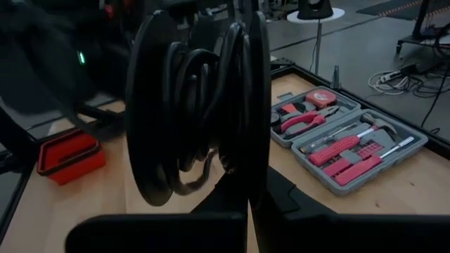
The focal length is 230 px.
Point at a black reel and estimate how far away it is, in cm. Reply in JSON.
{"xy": [197, 112], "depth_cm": 8.8}
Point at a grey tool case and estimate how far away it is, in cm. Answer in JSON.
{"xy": [377, 141], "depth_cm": 40.5}
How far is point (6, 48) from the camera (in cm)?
15.7
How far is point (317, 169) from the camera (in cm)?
36.8
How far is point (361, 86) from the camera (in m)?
2.071
